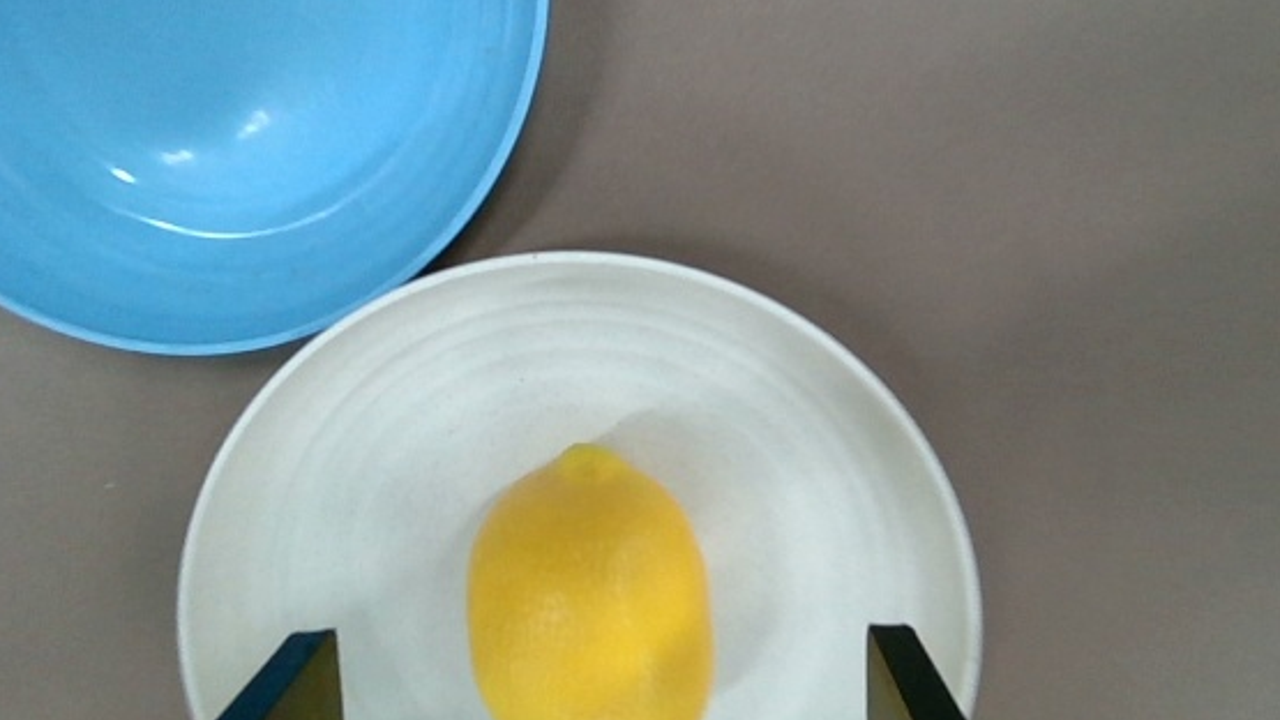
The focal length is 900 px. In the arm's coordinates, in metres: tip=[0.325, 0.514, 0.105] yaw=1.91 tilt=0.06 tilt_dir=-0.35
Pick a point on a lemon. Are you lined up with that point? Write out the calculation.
Lemon: at (589, 585)
Where the gripper would land: (624, 531)
Gap right in the picture: about -0.008 m
Gap up in the picture: about -0.010 m
Picture right, in the arm's axes = (cos(yaw), sin(yaw)) = (cos(1.91), sin(1.91)) = (-0.333, 0.943)
Picture up, in the arm's axes = (-sin(yaw), cos(yaw)) = (-0.943, -0.333)
Move = gap right * picture right + gap up * picture up = -0.008 * (-0.333, 0.943) + (-0.010) * (-0.943, -0.333) = (0.012, -0.004) m
Goal = tip + move = (0.325, 0.514) + (0.012, -0.004) = (0.337, 0.510) m
Length of the move = sqrt(0.012^2 + (-0.004)^2) = 0.013 m
Lined up (within 0.02 m)? 0.013 < 0.02, so yes
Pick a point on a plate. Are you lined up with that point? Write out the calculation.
Plate: at (358, 476)
Where the gripper would land: (624, 531)
Gap right in the picture: about -0.077 m
Gap up in the picture: about 0.001 m
Picture right, in the arm's axes = (cos(yaw), sin(yaw)) = (cos(1.91), sin(1.91)) = (-0.333, 0.943)
Picture up, in the arm's axes = (-sin(yaw), cos(yaw)) = (-0.943, -0.333)
Move = gap right * picture right + gap up * picture up = -0.077 * (-0.333, 0.943) + 0.001 * (-0.943, -0.333) = (0.025, -0.073) m
Goal = tip + move = (0.325, 0.514) + (0.025, -0.073) = (0.350, 0.441) m
Length of the move = sqrt(0.025^2 + (-0.073)^2) = 0.077 m
Lined up (within 0.02 m)? 0.077 >= 0.02, so no
